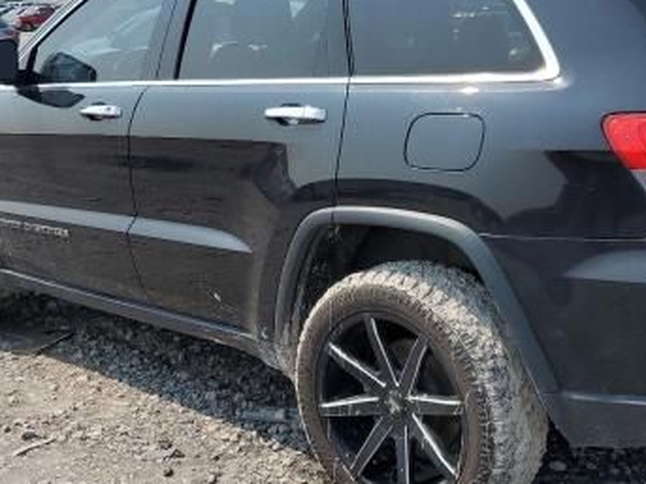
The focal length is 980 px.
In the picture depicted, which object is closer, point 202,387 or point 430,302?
point 430,302

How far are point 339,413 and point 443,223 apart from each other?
76 centimetres

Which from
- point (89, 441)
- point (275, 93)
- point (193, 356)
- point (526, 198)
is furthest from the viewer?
point (193, 356)

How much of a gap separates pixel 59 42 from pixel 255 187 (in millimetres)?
1494

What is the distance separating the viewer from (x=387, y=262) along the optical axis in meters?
3.01

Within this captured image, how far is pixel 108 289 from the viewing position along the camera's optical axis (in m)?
3.96

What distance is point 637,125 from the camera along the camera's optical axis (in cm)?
235

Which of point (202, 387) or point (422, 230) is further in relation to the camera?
point (202, 387)

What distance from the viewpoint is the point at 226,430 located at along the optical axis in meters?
3.79

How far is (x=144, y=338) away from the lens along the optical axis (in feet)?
15.6

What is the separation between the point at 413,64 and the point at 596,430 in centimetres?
115

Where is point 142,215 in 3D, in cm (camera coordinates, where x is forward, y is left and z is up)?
(367, 67, 10)

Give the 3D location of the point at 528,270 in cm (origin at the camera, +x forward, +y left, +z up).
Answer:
(253, -54, -7)

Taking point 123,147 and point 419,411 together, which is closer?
point 419,411

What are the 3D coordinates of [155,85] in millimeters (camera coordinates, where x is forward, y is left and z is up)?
(3614, 613, 575)

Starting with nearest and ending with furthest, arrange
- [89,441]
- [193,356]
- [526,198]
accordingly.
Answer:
[526,198]
[89,441]
[193,356]

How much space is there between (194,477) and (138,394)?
31.4 inches

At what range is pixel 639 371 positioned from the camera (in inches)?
97.2

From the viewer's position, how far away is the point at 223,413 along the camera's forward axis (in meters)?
3.93

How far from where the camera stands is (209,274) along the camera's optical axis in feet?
11.3

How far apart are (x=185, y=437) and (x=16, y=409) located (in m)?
0.79

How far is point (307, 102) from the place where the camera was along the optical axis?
304cm

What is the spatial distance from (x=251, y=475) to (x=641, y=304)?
162 centimetres
